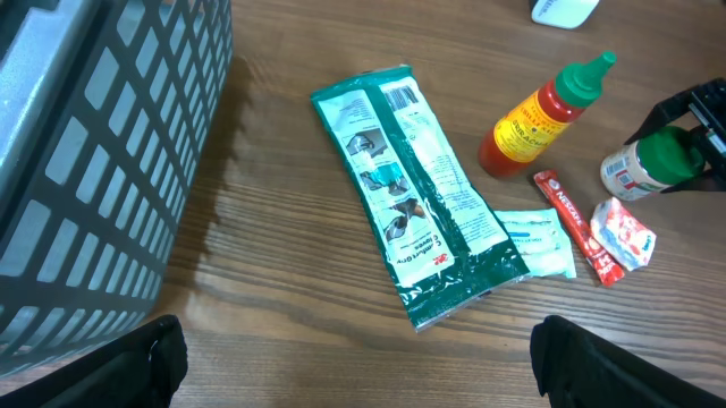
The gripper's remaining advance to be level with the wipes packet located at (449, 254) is 245 millimeters.
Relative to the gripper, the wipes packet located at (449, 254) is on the right.
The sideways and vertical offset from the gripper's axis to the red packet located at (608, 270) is 286 millimeters right and 186 millimeters down.
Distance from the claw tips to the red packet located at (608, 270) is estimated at 442 millimeters.
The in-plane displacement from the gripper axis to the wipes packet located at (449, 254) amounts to 87 millimeters right and 139 millimeters down.
